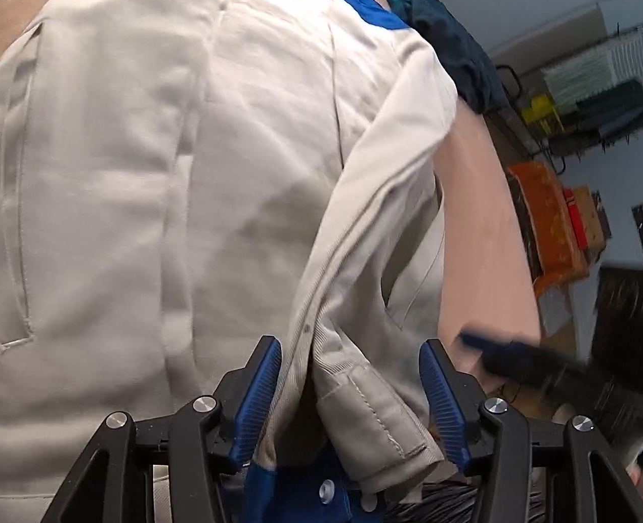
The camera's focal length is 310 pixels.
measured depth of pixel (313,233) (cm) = 19
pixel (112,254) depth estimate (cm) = 11
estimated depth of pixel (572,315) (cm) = 246
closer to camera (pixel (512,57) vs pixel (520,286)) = pixel (520,286)
